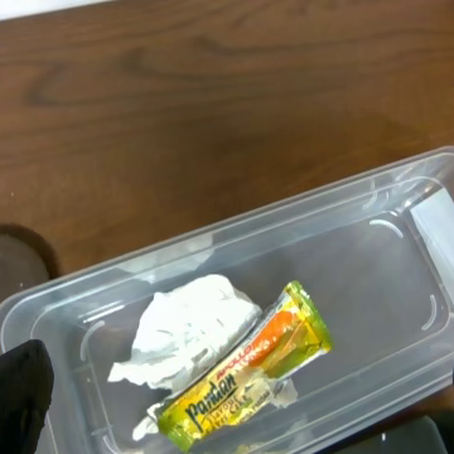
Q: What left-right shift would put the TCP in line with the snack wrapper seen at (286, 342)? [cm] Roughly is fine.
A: Right 3 centimetres
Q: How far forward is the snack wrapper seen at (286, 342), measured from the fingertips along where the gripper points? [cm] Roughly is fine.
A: 15 centimetres
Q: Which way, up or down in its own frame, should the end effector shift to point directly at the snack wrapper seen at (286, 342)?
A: Down
